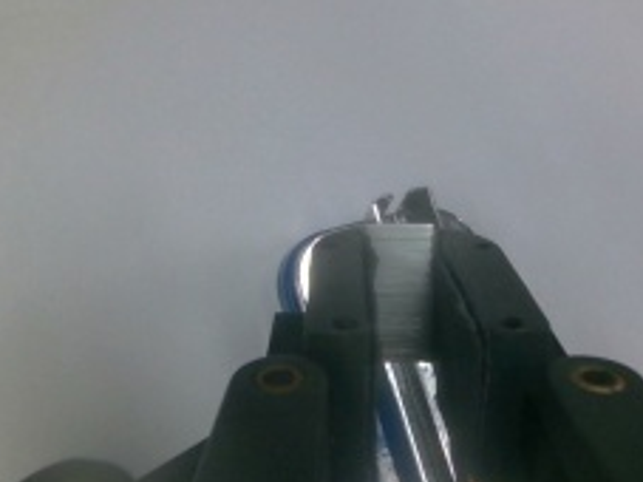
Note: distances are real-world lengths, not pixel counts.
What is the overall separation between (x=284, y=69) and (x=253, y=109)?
0.061 feet

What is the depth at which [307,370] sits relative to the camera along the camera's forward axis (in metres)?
0.069

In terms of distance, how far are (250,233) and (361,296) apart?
0.340 ft

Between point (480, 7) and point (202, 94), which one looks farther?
point (480, 7)

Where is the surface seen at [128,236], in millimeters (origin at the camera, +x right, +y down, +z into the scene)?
(-55, -1, 178)

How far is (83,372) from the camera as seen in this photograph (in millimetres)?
163

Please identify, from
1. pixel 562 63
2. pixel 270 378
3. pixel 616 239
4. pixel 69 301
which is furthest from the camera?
pixel 562 63

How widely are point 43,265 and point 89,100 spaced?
0.054 metres

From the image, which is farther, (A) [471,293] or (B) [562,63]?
(B) [562,63]

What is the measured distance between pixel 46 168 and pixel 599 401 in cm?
16.8

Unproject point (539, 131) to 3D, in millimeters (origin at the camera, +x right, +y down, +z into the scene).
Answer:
(73, -37, 203)

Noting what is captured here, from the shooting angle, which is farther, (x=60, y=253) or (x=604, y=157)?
(x=604, y=157)

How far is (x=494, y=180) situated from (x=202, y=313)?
0.099m

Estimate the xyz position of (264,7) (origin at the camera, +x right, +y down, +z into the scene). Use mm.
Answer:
(-19, -80, 212)

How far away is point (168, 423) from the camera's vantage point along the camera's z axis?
16.0cm

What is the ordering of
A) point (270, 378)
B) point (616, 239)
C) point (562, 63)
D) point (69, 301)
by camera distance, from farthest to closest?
point (562, 63), point (616, 239), point (69, 301), point (270, 378)

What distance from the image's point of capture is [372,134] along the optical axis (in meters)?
0.197

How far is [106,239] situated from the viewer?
17.7cm

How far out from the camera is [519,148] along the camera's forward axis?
0.200 metres

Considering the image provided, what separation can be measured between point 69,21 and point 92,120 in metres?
0.039

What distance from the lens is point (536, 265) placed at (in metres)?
0.185

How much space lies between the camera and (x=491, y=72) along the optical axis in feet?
0.691

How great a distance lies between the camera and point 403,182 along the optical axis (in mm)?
192
